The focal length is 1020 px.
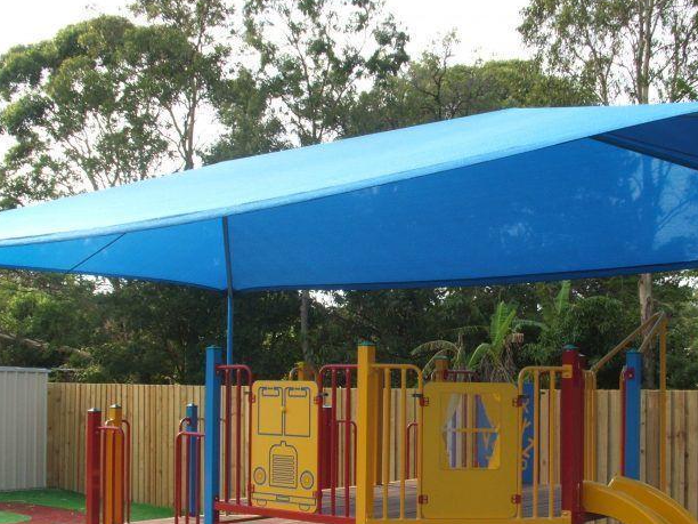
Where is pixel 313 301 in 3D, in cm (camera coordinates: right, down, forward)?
(-87, 97, 2472)

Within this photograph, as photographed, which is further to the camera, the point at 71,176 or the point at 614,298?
the point at 71,176

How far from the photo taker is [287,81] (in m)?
25.7

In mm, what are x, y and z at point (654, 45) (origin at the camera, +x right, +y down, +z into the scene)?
(7043, -5001, 23478)

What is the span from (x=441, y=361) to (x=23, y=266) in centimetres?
374

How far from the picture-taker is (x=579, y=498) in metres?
5.98

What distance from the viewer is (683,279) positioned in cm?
2396

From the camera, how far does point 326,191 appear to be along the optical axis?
4701mm

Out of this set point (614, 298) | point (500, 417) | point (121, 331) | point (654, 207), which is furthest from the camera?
point (121, 331)

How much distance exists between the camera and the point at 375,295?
23807 mm

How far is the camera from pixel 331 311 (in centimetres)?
2487

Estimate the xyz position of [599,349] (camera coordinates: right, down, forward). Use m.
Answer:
(5.09, 1.78, 20.53)

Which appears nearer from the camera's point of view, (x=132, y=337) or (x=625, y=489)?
(x=625, y=489)

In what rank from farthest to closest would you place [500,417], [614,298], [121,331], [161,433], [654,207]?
[121,331] → [614,298] → [161,433] → [654,207] → [500,417]

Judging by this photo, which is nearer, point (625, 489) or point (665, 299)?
point (625, 489)

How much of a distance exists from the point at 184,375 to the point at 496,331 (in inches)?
370

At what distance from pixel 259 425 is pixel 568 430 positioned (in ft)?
6.40

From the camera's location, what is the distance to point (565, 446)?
5852 millimetres

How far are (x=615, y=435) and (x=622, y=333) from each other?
1157 cm

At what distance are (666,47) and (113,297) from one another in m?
14.2

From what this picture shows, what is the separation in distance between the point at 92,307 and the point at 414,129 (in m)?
19.5

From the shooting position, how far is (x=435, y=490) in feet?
18.6

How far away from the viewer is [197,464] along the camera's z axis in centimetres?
790
